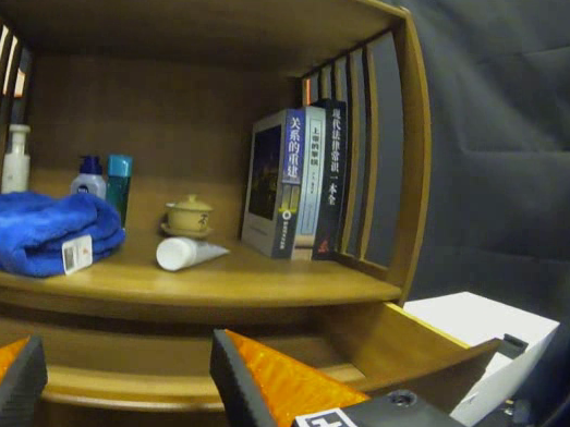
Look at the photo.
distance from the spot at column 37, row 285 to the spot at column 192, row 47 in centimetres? 47
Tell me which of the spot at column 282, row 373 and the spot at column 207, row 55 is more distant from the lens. spot at column 207, row 55
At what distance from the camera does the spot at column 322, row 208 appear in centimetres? 54
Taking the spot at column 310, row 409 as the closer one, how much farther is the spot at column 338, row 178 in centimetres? 45
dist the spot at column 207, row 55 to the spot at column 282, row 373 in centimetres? 57
